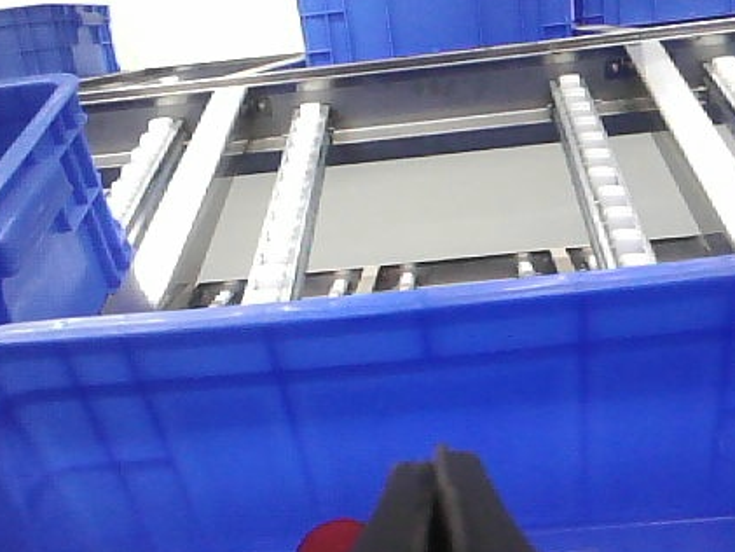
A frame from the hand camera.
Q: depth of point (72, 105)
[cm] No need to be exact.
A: 66 cm
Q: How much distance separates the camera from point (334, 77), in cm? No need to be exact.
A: 103 cm
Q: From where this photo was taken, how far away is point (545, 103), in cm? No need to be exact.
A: 103 cm
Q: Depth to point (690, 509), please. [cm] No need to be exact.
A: 44 cm
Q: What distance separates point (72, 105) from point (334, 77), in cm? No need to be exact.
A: 42 cm
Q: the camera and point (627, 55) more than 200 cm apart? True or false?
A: False
